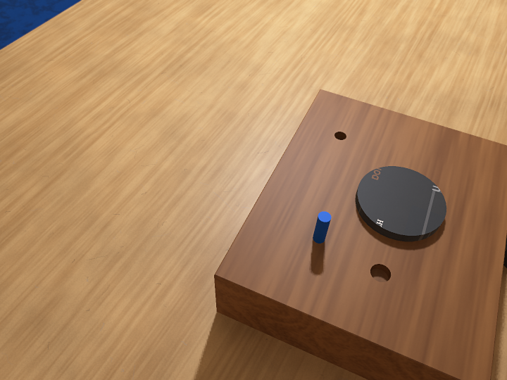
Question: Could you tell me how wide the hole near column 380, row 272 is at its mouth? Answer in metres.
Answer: 0.01

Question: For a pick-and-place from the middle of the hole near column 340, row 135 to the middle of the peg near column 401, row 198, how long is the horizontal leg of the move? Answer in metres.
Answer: 0.07

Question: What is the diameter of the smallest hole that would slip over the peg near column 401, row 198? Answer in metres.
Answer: 0.05

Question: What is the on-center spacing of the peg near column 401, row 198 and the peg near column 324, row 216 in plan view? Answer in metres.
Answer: 0.06

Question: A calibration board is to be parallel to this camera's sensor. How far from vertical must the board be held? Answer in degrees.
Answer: 51

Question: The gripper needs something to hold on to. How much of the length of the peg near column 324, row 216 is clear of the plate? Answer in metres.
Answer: 0.02

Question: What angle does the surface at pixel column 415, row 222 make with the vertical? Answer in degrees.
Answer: 90

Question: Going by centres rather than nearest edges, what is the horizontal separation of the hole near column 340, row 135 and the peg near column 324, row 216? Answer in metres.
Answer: 0.09

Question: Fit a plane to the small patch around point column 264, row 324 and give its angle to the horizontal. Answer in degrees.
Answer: 90

